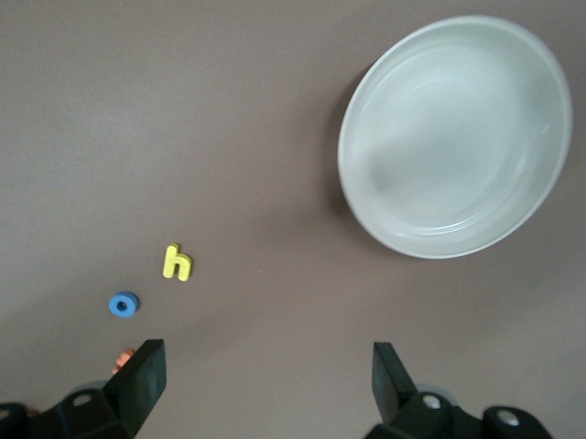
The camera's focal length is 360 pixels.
The distance separating the plate @ (456, 132) from the fingertips is 25 centimeters.
